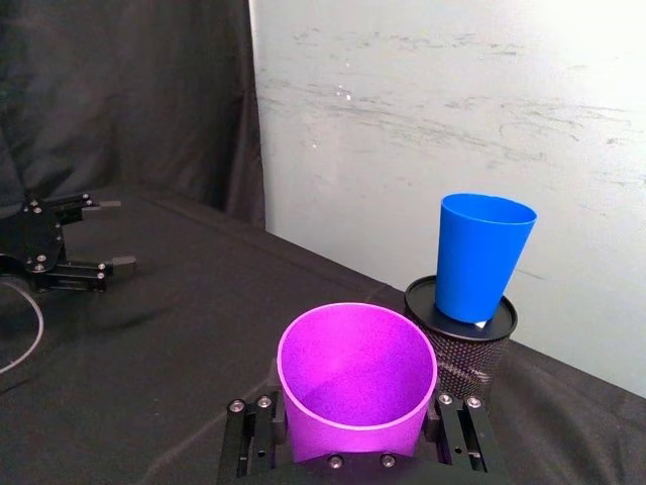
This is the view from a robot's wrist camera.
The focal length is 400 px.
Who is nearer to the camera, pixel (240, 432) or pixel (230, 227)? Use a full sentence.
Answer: In this photo, of pixel (240, 432) and pixel (230, 227), the one closer to the camera is pixel (240, 432).
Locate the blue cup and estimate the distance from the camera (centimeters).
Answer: (480, 254), 25.7 centimetres
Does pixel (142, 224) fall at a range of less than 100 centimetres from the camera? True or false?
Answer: True
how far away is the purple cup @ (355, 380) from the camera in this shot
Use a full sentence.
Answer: The distance between the lens and the purple cup @ (355, 380) is 17.0 centimetres.
